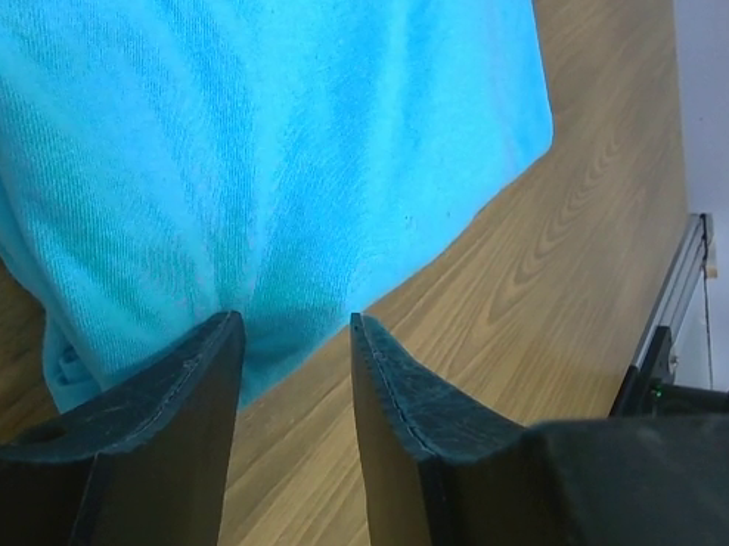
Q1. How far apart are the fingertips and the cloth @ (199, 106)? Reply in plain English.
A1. Right now, the cloth @ (199, 106) is 5.9 centimeters from the gripper tips.

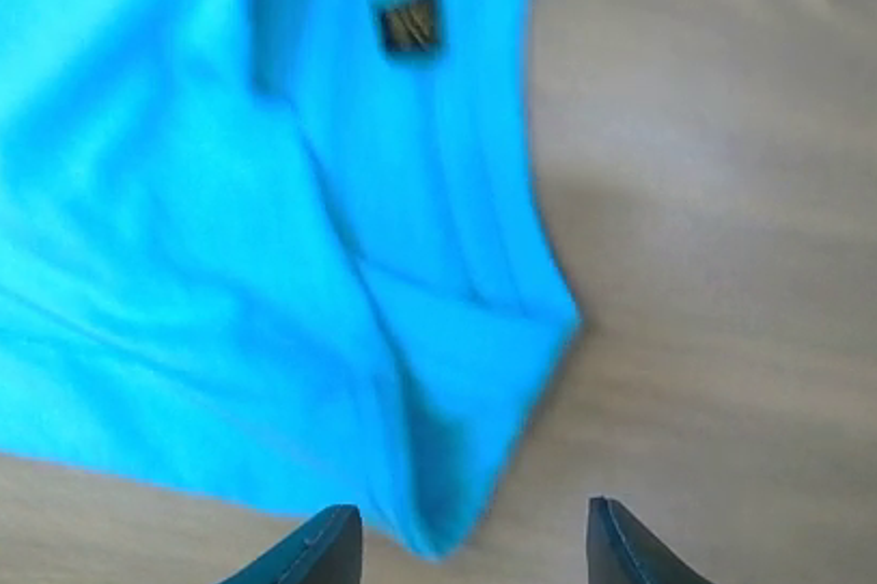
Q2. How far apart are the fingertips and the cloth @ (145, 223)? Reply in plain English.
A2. Right now, the cloth @ (145, 223) is 13.6 centimeters from the gripper tips.

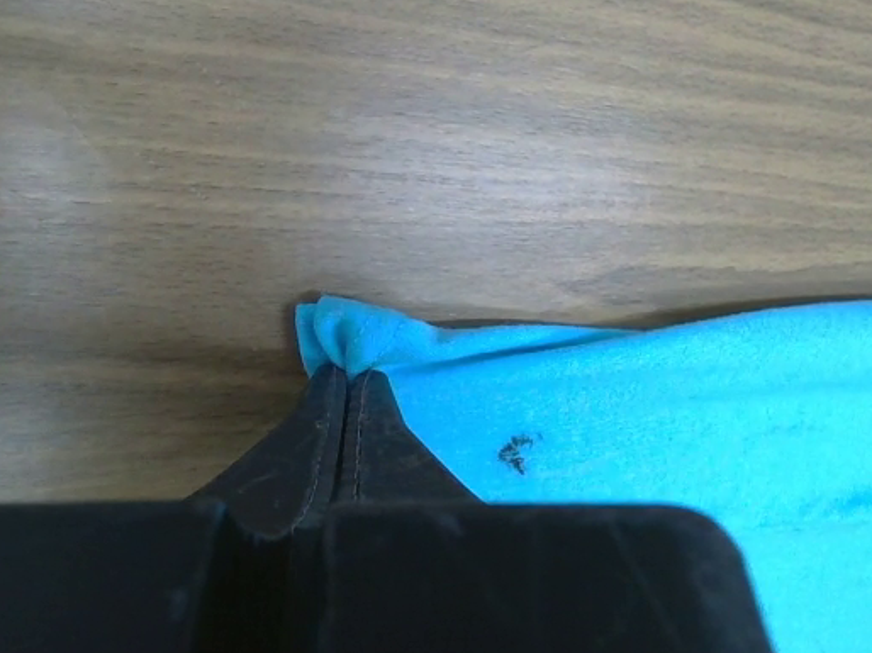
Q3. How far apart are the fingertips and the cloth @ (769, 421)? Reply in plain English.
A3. Right now, the cloth @ (769, 421) is 12.9 centimeters from the gripper tips.

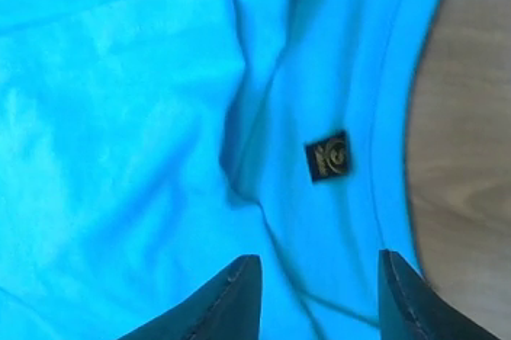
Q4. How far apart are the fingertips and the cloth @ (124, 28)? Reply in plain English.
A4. Right now, the cloth @ (124, 28) is 13.5 centimeters from the gripper tips.

